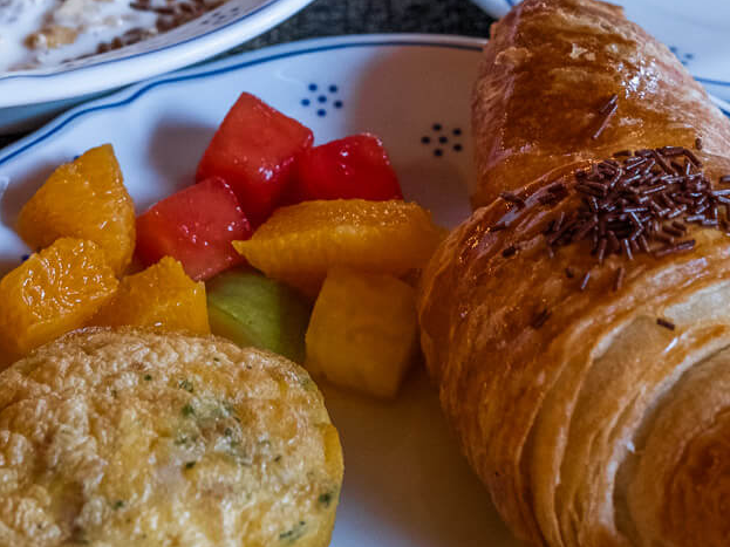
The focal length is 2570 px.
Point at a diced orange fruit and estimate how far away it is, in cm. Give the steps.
Position in the image: (340, 240)
Opposite edges: (234, 248), (439, 231)
Size in the image = √((439 - 234)² + (248 - 231)²) = 206 px
Real size ≈ 3.8 cm
Depth = focal length · real size / size in the image = 2570 · 3.8 / 206 = 47.4 cm
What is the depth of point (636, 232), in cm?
43.1
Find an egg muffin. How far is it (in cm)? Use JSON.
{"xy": [147, 490], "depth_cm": 41.8}
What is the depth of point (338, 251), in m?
0.471
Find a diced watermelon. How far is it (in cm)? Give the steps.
Position in the image: (254, 152)
Opposite edges: (254, 224), (263, 101)
Size in the image = √((263 - 254)² + (224 - 101)²) = 123 px
Real size ≈ 2.4 cm
Depth = focal length · real size / size in the image = 2570 · 2.4 / 123 = 50.1 cm
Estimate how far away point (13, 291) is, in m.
0.460
